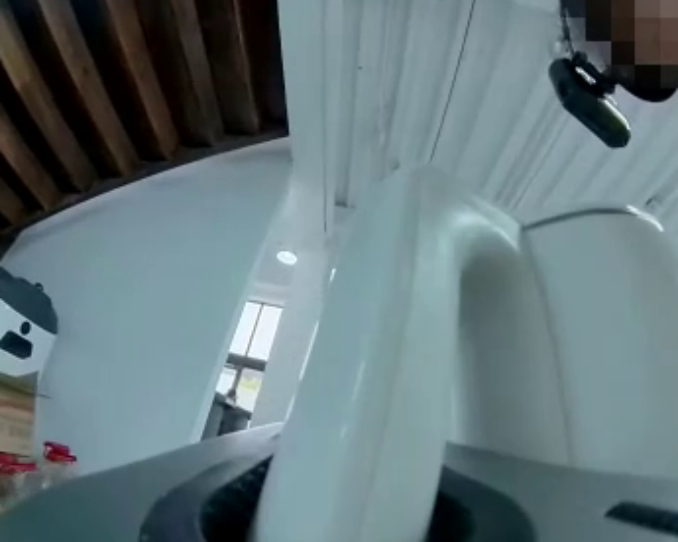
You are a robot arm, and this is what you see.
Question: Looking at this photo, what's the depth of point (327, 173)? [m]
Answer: About 1.921 m from the camera.

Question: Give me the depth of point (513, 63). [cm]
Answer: Its depth is about 131.0 cm.

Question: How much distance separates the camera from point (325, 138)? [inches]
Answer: That's 66.7 in.

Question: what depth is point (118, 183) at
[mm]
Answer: I'd estimate 1526 mm.

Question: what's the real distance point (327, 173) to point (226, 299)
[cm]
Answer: Around 108.7 cm.

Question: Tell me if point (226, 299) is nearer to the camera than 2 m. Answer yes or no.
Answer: yes

